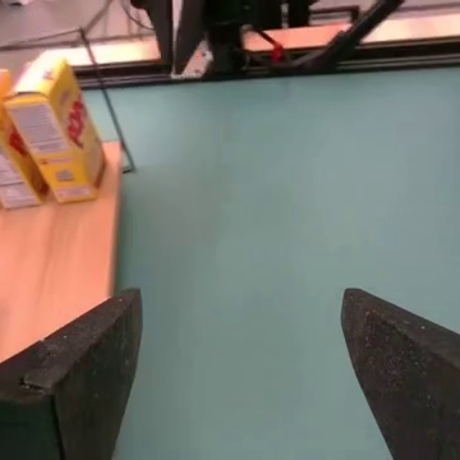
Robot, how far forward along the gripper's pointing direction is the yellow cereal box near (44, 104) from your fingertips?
Around 27 cm forward.

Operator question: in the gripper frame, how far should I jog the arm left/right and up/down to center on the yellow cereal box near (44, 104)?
The gripper should go 15 cm to the left and 4 cm up.

